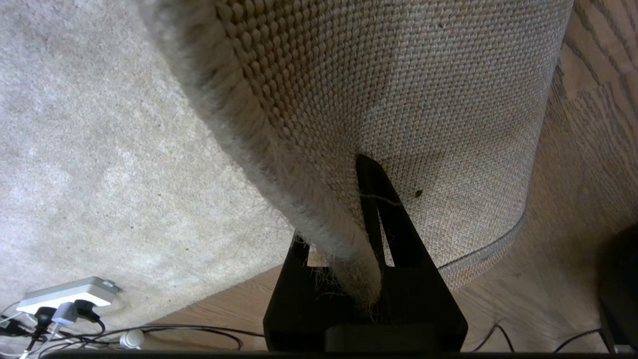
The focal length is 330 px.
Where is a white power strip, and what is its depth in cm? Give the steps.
Position in the image: (93, 289)
Opposite edges: (22, 300), (118, 289)
Span in pixels = √((118 − 22)² + (300 − 289)²) = 97 px
Actual span ≈ 17.8 cm
Depth = focal length × actual span ÷ span in pixels = 330 × 17.8 ÷ 97 = 60.6 cm
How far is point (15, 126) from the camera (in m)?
0.314
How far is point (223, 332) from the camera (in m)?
0.798
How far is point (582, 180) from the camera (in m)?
0.393
